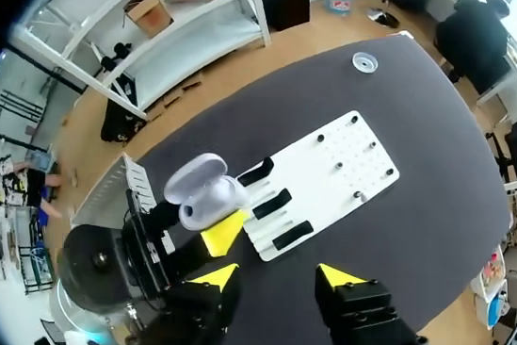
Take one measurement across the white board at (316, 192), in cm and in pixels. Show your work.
True span ≈ 15.7 cm
Opposite edges: (287, 146), (334, 221)
Span in pixels = √((334 - 287)² + (221 - 146)²) = 89 px
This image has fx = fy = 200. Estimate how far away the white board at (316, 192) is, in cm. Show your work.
Distance = focal length × true span / span in pixels = 200 × 15.7 / 89 = 35.3 cm
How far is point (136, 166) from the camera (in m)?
0.351
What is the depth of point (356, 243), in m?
0.331
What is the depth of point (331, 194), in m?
0.339
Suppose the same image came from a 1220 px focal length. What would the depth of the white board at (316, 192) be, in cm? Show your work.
Distance = focal length × true span / span in pixels = 1220 × 15.7 / 89 = 215.2 cm
